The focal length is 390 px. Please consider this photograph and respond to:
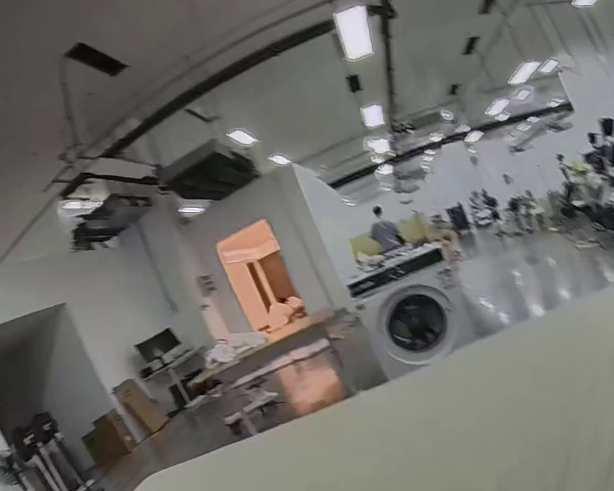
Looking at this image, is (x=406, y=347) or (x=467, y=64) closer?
(x=406, y=347)

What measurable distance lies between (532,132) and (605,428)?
883.4cm

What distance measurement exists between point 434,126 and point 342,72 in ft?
8.109

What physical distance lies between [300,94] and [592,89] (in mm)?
6157

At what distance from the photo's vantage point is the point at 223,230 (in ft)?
25.316

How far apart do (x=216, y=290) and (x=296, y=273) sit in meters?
1.645

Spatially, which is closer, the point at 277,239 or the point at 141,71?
the point at 141,71

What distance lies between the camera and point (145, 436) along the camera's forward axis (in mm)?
5266

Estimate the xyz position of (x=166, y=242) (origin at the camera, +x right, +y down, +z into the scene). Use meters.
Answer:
(-2.604, -0.175, 7.194)

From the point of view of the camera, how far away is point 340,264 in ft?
24.600

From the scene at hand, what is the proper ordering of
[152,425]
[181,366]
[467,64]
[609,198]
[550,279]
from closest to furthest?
1. [550,279]
2. [609,198]
3. [152,425]
4. [181,366]
5. [467,64]

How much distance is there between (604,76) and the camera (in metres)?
5.343

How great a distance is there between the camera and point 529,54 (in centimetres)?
707.5

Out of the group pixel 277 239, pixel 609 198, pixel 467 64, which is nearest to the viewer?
pixel 609 198

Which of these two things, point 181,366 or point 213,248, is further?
point 213,248

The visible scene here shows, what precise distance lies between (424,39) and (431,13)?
105.2 centimetres

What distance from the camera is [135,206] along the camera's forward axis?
6.614 m

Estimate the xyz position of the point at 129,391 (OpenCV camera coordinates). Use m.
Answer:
(-2.794, 1.948, 5.422)

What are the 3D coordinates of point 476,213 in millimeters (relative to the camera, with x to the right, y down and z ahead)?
(3558, -819, 7967)

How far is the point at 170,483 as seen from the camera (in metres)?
1.169

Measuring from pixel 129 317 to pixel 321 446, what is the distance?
20.640 feet

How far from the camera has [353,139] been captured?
378.57 inches

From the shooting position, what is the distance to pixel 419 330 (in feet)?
7.274
